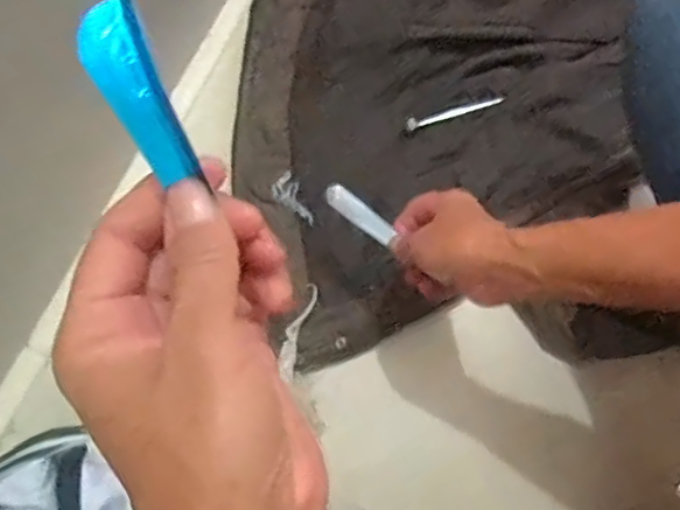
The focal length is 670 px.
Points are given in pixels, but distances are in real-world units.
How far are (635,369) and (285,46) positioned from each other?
448 mm

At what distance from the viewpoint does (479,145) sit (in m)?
0.643

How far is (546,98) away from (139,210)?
50.7cm

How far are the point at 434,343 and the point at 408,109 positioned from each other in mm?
232

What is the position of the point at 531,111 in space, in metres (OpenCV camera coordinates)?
(0.182, -0.136, 0.640)

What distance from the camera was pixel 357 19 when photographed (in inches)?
27.19

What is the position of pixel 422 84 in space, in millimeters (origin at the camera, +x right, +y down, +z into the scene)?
(82, -169, 670)

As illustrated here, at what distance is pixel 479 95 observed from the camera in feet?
2.151

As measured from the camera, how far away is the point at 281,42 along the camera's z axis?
67.3 centimetres

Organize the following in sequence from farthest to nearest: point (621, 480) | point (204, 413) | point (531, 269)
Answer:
point (621, 480)
point (531, 269)
point (204, 413)

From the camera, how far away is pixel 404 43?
68.3 centimetres

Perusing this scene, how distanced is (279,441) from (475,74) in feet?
1.793

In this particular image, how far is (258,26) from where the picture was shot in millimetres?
675

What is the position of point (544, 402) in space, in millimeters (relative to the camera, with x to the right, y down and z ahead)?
(184, 132, 594)

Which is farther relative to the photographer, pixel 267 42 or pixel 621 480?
pixel 267 42

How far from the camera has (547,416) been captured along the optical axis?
1.942 ft

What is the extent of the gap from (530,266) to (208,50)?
45.0cm

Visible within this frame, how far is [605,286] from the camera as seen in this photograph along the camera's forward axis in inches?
14.73

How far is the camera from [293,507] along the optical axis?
0.631ft

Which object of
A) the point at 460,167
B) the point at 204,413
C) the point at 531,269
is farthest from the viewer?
the point at 460,167

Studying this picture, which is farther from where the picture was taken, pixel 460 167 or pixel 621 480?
pixel 460 167

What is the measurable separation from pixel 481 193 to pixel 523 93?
10.8cm

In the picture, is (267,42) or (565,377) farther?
(267,42)
